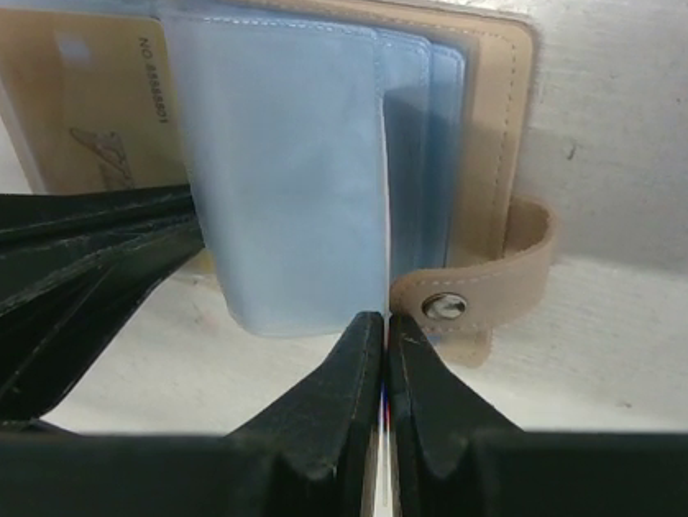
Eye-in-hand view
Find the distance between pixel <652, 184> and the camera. Somewhere near 5.4 in.
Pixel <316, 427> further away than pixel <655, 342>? No.
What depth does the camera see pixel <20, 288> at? Close to 5.9 in.
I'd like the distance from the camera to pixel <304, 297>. That's 7.5 in.
